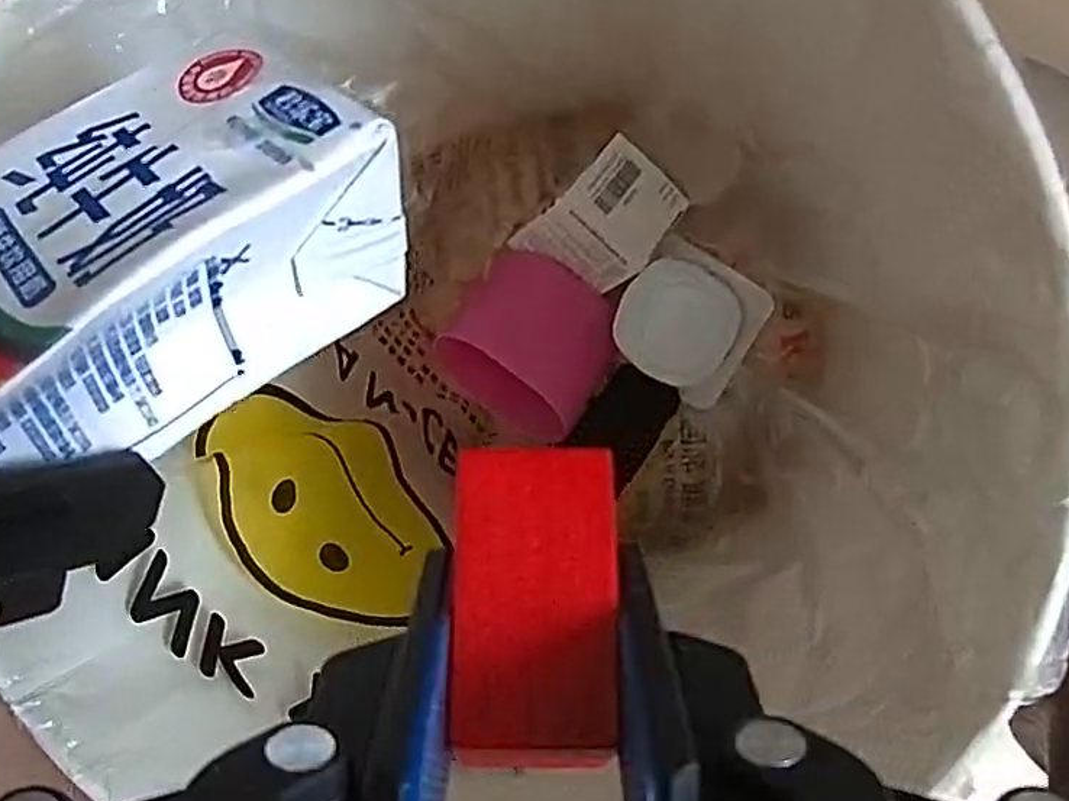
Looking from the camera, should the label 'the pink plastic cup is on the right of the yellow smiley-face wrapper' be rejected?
no
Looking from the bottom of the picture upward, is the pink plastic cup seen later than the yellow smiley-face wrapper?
yes
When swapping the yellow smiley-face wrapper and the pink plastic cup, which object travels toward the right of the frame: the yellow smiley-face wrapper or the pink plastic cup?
the yellow smiley-face wrapper
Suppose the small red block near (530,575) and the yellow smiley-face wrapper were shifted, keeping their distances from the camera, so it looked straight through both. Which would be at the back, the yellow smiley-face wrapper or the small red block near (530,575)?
the yellow smiley-face wrapper
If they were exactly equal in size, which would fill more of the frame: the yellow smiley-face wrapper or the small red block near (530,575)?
the small red block
